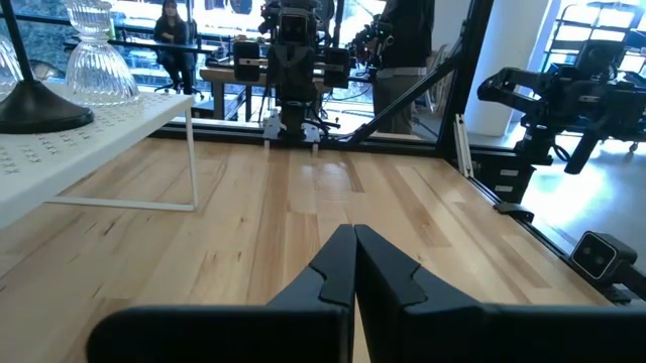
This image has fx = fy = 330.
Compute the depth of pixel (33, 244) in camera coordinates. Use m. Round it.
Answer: 0.36 m
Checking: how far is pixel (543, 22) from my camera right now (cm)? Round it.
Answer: 400 cm
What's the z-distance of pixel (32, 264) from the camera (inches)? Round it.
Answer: 13 in
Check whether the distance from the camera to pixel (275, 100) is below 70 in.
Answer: yes
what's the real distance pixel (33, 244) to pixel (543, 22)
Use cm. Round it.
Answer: 517 cm
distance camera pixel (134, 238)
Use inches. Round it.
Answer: 15 in
